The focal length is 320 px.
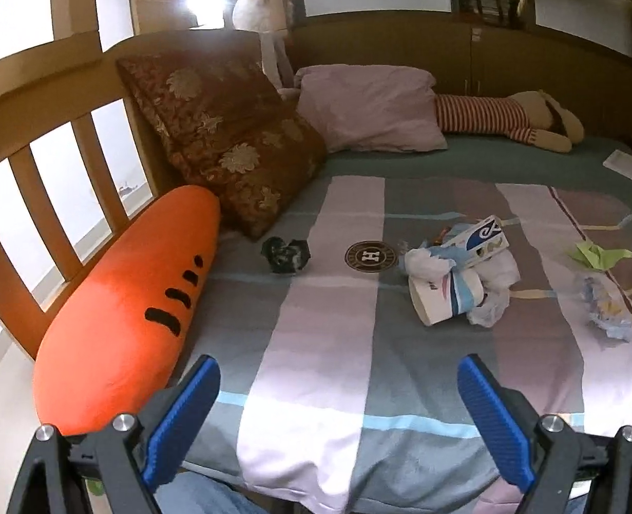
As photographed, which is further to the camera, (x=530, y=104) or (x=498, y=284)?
(x=530, y=104)

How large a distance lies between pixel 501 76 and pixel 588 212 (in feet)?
3.23

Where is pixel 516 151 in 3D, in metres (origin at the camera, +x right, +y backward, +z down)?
(0.662, -0.860, -0.365)

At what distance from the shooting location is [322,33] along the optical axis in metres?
1.22

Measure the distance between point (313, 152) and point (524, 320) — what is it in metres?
0.61

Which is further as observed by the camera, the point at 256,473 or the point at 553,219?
the point at 553,219

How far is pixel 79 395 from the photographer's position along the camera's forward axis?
23.0 cm

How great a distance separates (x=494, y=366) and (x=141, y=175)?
2.401ft

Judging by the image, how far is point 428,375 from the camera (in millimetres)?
315

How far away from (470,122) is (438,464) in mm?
1117

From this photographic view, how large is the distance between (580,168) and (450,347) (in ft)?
2.95

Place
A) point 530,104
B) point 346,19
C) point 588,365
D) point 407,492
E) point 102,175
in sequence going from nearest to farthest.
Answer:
point 407,492, point 588,365, point 102,175, point 530,104, point 346,19

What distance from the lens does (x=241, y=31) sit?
826 mm

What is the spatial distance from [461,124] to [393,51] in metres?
0.54

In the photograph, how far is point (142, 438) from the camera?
6.4cm

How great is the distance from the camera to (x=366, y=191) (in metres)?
0.70

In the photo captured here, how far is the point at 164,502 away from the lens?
248 millimetres

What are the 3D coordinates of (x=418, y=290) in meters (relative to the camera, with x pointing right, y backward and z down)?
(0.127, -0.376, 0.041)

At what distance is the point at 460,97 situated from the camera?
40.11 inches

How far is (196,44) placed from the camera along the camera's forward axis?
23.27 inches

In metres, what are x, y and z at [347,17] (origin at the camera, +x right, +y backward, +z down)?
(0.127, -1.185, -1.150)

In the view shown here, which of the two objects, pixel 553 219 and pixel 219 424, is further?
pixel 553 219

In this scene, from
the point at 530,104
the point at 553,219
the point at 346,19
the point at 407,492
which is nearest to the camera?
the point at 407,492
